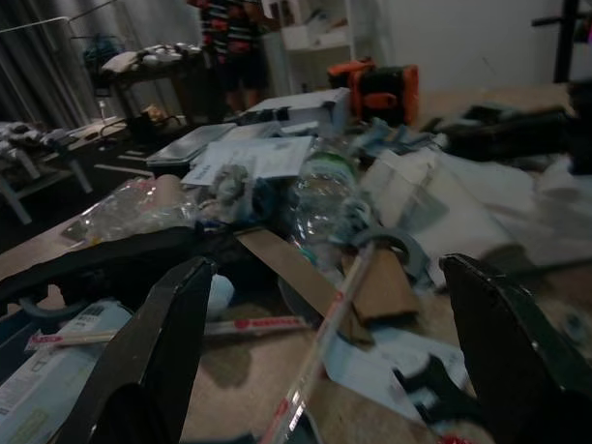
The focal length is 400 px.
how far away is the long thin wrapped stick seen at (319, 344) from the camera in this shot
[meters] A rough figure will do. 0.24 meters
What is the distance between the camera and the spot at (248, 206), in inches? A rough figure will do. 14 inches
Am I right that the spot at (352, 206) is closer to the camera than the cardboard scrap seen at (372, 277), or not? no
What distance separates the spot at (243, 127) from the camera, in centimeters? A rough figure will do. 62 centimeters
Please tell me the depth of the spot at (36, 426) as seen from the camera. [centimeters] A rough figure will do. 25 centimeters
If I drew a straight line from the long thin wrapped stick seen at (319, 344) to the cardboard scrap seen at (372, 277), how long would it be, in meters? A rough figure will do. 0.07 meters
